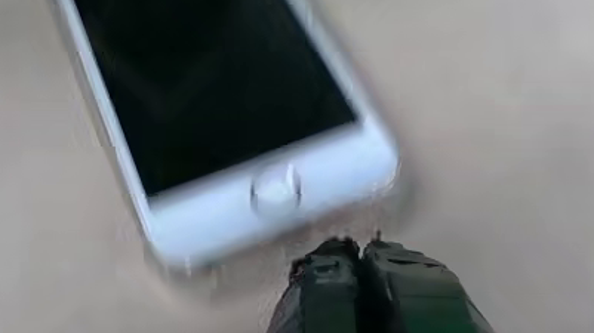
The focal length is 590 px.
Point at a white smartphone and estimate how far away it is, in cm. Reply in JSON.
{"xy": [243, 132], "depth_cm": 13.0}
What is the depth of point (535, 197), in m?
0.128
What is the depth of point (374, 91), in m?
0.139
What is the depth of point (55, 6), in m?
0.147
